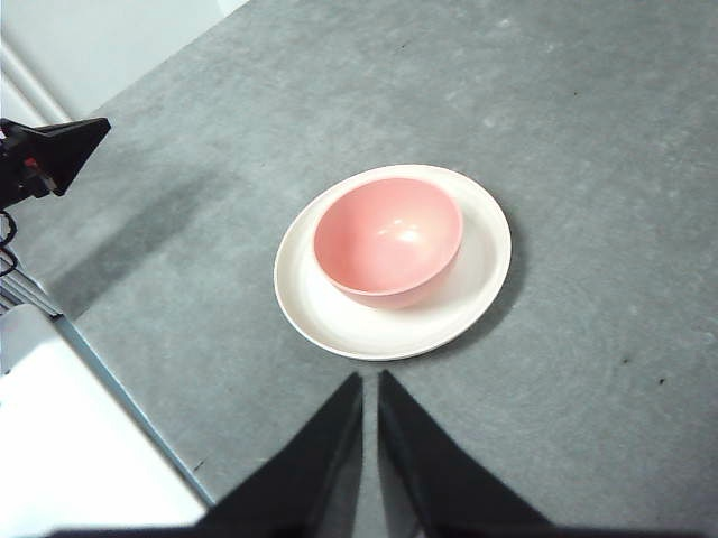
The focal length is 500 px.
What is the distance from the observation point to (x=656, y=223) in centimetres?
40.7

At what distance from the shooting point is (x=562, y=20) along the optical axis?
59.7cm

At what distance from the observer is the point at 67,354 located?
1.542ft

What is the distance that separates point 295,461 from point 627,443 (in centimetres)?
30.5

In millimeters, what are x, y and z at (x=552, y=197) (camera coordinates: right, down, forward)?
(163, -62, 447)

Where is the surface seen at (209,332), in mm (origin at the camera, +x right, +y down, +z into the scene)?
(-141, 57, 448)

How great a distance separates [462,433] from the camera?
0.34m

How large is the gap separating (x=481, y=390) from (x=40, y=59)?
1.39 metres

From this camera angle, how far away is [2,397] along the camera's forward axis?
458 mm

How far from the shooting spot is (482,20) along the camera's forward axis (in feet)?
2.09

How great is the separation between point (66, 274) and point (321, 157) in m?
0.30

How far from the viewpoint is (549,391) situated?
0.35m

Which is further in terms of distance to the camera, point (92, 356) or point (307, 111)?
point (307, 111)

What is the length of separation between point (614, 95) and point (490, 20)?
0.686 ft

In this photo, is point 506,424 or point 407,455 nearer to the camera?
point 407,455

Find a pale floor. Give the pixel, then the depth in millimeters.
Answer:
(67, 472), 399 millimeters

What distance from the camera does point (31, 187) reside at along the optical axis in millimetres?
452

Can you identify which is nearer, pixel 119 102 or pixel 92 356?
pixel 92 356
